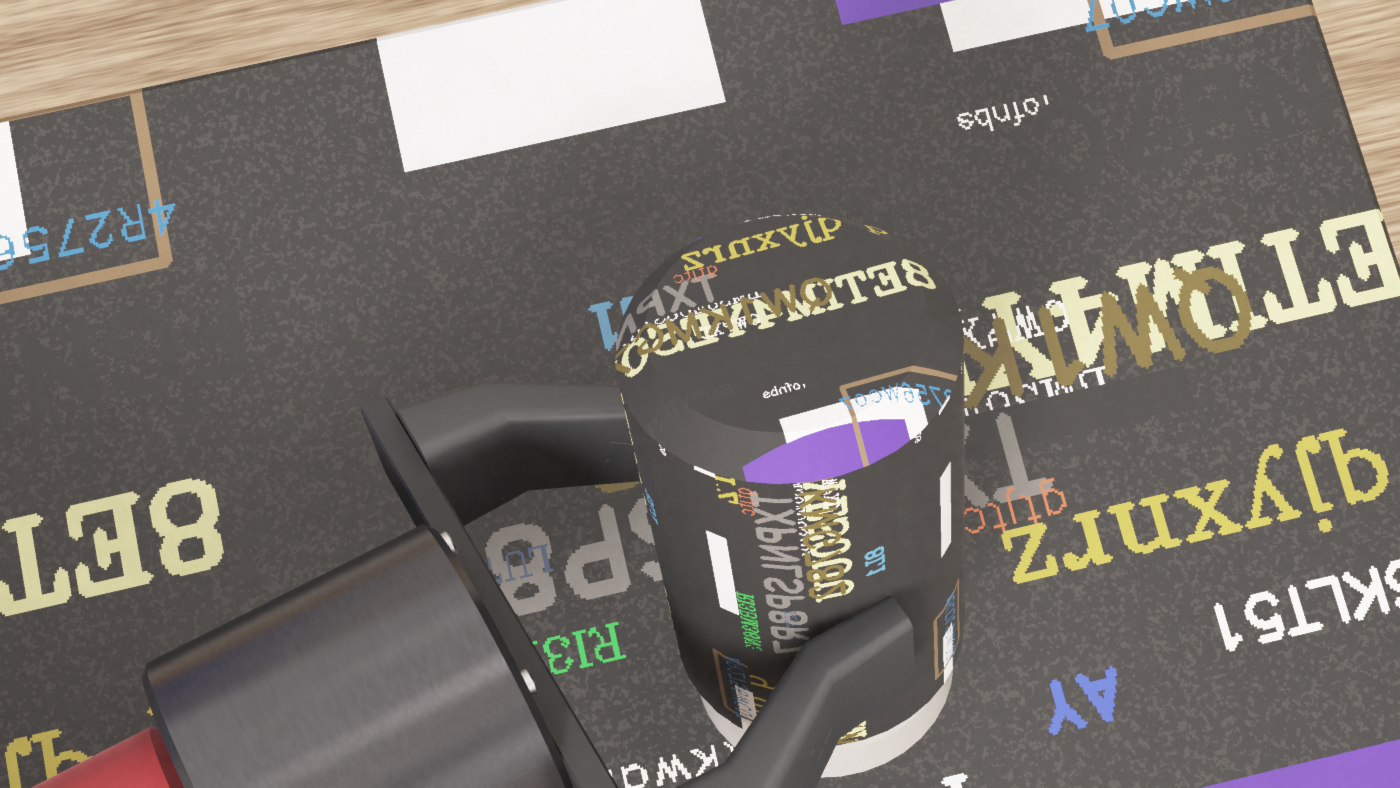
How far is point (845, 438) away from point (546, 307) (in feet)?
0.633

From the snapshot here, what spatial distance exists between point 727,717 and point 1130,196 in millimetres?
193

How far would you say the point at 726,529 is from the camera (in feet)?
1.100

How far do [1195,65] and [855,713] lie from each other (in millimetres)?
238

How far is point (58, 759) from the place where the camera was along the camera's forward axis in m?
0.473

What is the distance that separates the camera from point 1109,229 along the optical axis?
1.659ft

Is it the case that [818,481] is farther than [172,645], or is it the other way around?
[172,645]

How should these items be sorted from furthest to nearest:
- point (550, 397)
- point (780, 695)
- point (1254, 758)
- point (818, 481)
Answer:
1. point (1254, 758)
2. point (550, 397)
3. point (780, 695)
4. point (818, 481)

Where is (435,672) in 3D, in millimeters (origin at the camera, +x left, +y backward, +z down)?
(45, -332, 47)

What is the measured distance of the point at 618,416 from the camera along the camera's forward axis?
385mm

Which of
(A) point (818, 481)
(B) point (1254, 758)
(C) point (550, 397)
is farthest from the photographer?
(B) point (1254, 758)

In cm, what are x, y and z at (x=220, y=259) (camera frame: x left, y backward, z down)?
(12.3, -50.2, -3.4)

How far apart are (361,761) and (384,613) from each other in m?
0.026

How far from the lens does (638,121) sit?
0.511 meters

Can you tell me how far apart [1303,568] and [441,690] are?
0.248m

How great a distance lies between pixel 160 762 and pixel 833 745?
0.119 meters

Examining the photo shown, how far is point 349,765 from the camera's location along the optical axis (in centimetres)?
32.7

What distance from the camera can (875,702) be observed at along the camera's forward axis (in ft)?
1.179

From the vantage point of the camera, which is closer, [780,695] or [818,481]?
[818,481]

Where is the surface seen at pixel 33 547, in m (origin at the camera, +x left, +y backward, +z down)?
(0.165, -0.485, 0.038)

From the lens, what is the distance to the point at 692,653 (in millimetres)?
387

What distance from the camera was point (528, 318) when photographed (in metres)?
0.499
